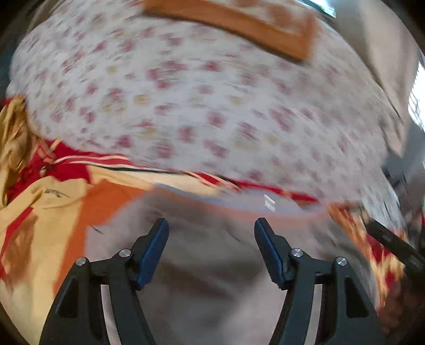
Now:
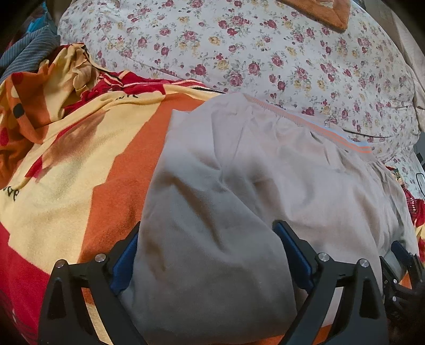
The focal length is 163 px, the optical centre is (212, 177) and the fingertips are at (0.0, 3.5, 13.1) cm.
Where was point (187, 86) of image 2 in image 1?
[112, 166]
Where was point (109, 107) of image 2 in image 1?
[38, 210]
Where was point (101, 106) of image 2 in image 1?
[34, 200]
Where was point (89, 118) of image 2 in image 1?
[25, 223]
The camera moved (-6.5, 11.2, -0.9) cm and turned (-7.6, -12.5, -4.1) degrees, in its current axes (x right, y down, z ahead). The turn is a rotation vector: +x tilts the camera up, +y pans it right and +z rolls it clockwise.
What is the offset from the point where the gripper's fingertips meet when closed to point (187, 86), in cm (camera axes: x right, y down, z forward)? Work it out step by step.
Same point in image 1: (112, 166)
Lens distortion: too large to triangulate
Estimated depth ≈ 28.0 cm
Right of the camera ≈ -4.8 cm
Down from the camera ≈ -17.8 cm
Offset = (right, down, depth) − fingertips = (-4.8, -17.8, 28.0) − (0.0, 3.5, 13.1) = (-4.8, -21.3, 14.9) cm
If I closed now, would that point be between the fingertips? no
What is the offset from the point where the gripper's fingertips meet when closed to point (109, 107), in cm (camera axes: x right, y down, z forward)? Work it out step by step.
Same point in image 1: (38, 210)
Lens distortion: too large to triangulate
Estimated depth ≈ 18.5 cm
Right of the camera ≈ -14.9 cm
Down from the camera ≈ -10.2 cm
Offset = (right, down, depth) − fingertips = (-14.9, -10.2, 18.5) − (0.0, 3.5, 13.1) = (-14.9, -13.7, 5.4) cm
If I closed now, would that point be between the fingertips? no
